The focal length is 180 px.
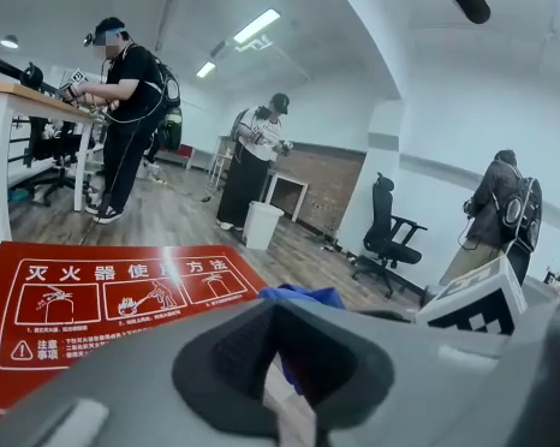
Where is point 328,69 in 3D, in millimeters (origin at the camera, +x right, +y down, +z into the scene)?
(893, -2740, 2551)

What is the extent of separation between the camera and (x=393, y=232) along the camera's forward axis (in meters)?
1.467

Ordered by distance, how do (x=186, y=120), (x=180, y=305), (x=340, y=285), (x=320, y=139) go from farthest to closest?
1. (x=186, y=120)
2. (x=320, y=139)
3. (x=340, y=285)
4. (x=180, y=305)

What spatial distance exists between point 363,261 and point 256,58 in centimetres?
427.6

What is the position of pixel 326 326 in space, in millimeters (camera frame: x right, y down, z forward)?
(21, 47, 76)

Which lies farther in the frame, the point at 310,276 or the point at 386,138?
the point at 386,138

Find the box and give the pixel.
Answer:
(93, 303)

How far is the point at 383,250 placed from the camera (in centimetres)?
163.3

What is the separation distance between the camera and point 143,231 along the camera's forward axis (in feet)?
3.817

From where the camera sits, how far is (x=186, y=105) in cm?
435.6

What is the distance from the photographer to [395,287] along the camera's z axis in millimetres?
1721

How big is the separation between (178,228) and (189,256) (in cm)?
138.5

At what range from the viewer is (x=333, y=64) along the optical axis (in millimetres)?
2464

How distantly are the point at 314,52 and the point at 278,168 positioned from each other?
2.260 m

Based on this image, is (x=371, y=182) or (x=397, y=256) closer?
(x=397, y=256)

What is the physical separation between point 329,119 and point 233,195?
80.10 inches

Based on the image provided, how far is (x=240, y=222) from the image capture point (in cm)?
189.3

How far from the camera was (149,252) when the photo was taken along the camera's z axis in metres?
0.220
